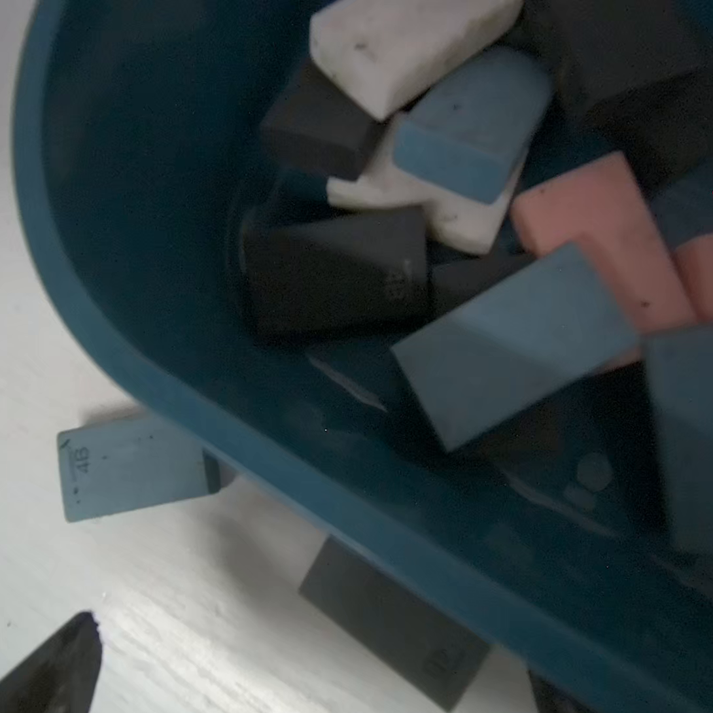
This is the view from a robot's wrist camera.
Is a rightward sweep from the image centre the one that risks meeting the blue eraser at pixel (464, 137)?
yes
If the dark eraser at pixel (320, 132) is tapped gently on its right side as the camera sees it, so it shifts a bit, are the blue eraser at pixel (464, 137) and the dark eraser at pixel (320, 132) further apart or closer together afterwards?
further apart
